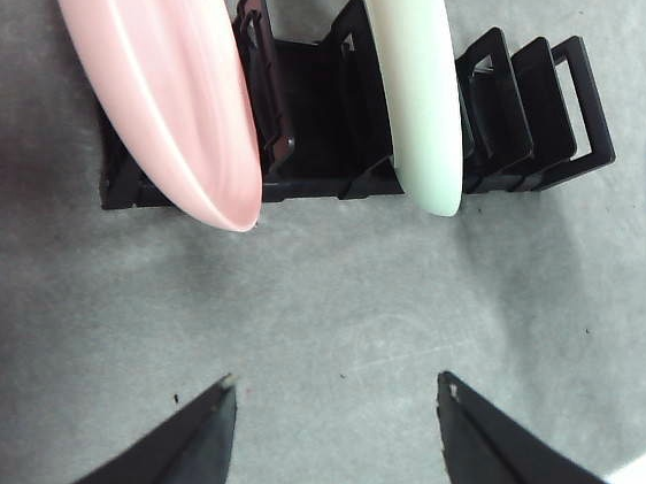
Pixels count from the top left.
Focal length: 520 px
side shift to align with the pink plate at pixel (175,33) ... 89 millimetres left
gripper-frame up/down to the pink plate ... 89 millimetres up
